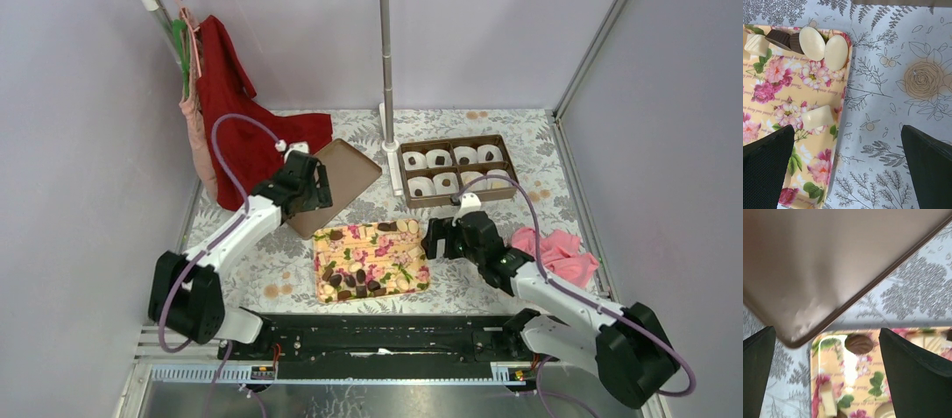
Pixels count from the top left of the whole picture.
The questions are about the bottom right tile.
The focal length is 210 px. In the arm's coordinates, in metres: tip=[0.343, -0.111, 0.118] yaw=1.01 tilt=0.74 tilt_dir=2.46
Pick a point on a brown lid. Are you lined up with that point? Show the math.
Brown lid: pixel (818, 251)
Spot straight below the gripper: (820, 308)
Error right in the image: about -0.001 m
Error up in the image: about 0.070 m
Image right, in the arm's axes = (cos(yaw), sin(yaw)) = (cos(1.01), sin(1.01)) = (0.532, 0.847)
Image up, in the arm's axes = (-sin(yaw), cos(yaw)) = (-0.847, 0.532)
Move = error right * image right + error up * image up = -0.001 * (0.532, 0.847) + 0.070 * (-0.847, 0.532) = (-0.060, 0.036) m
Goal = tip + move = (0.343, -0.111) + (-0.060, 0.036) = (0.283, -0.075) m
Distance to move = sqrt((-0.060)^2 + 0.036^2) = 0.070 m
Lined up (within 0.02 m)? 0.070 >= 0.02, so no
